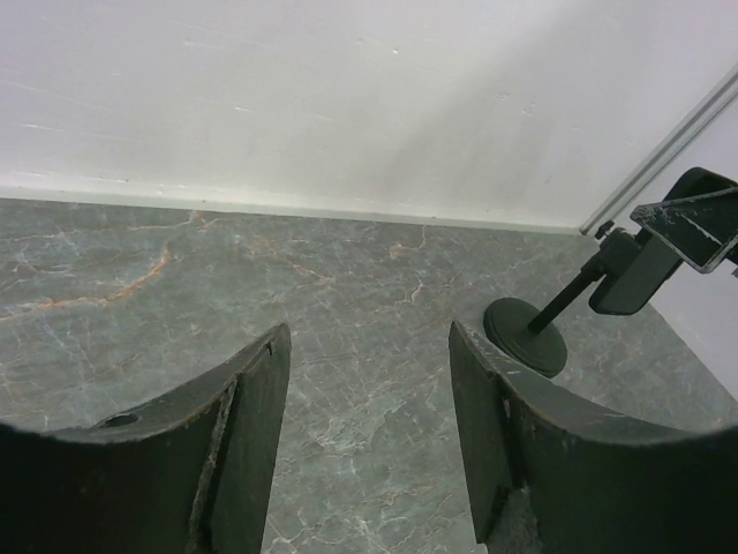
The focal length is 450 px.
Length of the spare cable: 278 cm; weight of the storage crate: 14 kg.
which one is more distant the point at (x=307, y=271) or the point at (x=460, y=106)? The point at (x=460, y=106).
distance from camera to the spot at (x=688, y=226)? 348 millimeters.
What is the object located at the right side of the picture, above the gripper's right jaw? It is a black device or stand with a round base, a slanted post and a dark rectangular upper part.
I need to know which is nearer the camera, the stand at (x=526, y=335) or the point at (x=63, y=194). The point at (x=63, y=194).
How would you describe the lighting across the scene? The lighting is fairly soft and even, with a faint shadow on the white wall toward the right.
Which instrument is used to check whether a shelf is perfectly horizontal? A spirit level.
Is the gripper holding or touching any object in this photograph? No, the gripper's jaws are open and there is nothing between them.
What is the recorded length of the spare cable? The spare cable is recorded as 278 cm long.
